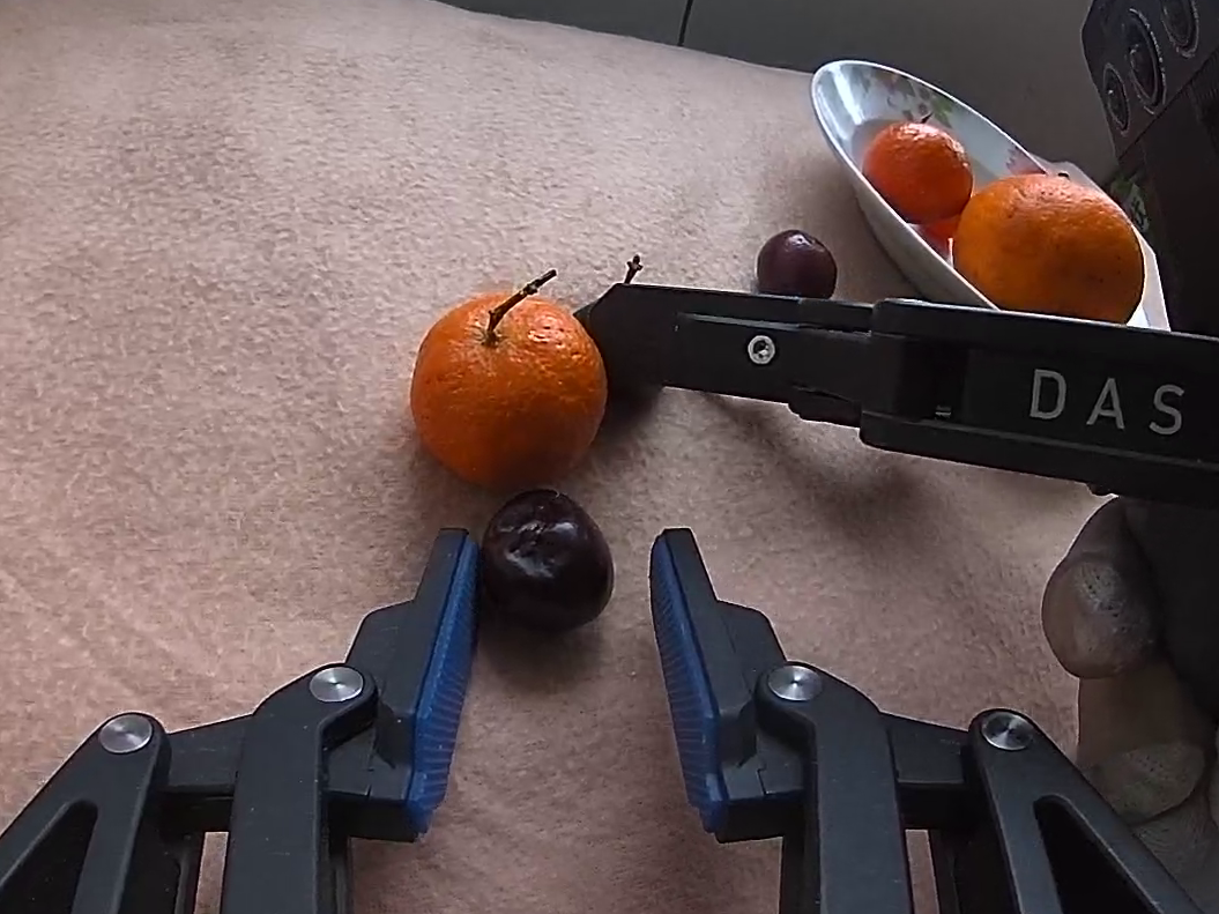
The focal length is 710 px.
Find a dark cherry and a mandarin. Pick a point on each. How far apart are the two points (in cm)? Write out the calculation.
Dark cherry: at (547, 562), depth: about 11.1 cm
Mandarin: at (508, 386), depth: about 12.1 cm
Difference in the image plane: about 2.9 cm
Depth difference = 12.1 - 11.1 = 1.0 cm
Straight-line distance = sqrt(difference in the image plane^2 + depth difference^2) = sqrt(2.9^2 + 1.0^2) = 3.1 cm
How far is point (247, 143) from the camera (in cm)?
17.4
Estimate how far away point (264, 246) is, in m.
0.15
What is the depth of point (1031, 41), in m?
0.51
